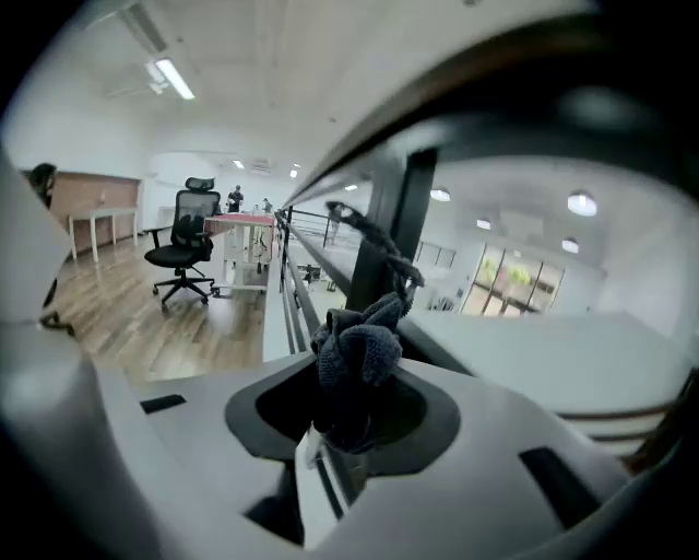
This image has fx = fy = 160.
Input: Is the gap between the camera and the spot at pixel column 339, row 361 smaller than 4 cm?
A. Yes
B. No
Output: B
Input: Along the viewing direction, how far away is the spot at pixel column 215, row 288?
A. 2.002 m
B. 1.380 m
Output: B
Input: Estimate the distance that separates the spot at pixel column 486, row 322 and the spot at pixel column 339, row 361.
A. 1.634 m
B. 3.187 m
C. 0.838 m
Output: A
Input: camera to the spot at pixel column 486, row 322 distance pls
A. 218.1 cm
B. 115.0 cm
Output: B
